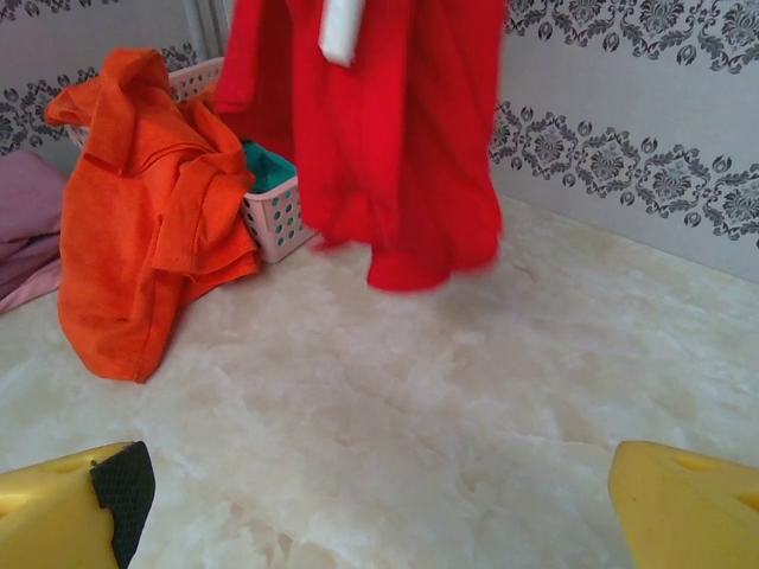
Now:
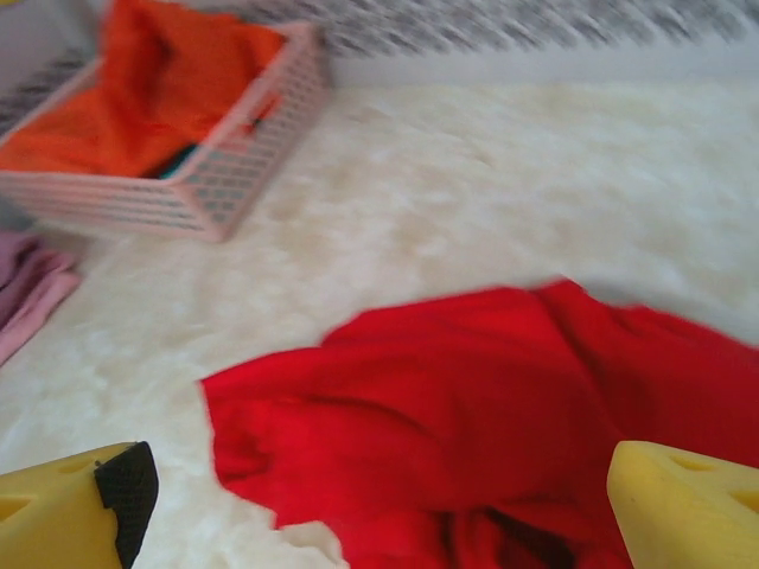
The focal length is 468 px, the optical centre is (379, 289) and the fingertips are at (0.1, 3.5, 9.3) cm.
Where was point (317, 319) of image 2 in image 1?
[347, 367]
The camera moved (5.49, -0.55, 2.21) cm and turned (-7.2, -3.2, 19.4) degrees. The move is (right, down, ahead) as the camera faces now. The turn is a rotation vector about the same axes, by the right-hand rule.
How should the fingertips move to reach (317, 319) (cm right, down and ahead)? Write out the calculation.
In image 1: (347, 367)
Lens distortion: small
Corrected for the turn = (347, 367) rotated by (7.2, 3.2, -19.4) degrees = (391, 310)
Parallax in x = 391 − 317 = 74 px
Pixels from centre = 391 − 379 = 12 px
Depth = (focal length × move right − pixels from centre × move ahead) ÷ parallax = (468 × 5.49 − 12 × 2.21) ÷ 74 = (2569.32 − 26.52) ÷ 74 = 2542.8 ÷ 74 = 34.4 cm
Right of the camera = (x − centre x) × depth ÷ focal length = (317 − 379) × 34.4 ÷ 468 = -4.6 cm
Down from the camera = (y − centre y) × depth ÷ focal length = (319 − 289) × 34.4 ÷ 468 = 2.2 cm
From the fingertips = (right, down, depth) − fingertips = (-4.6, 2.2, 34.4) − (0.1, 3.5, 9.3) = (-4.7, -1.3, 25.1) cm
If I closed now, would that point be between the fingertips? no
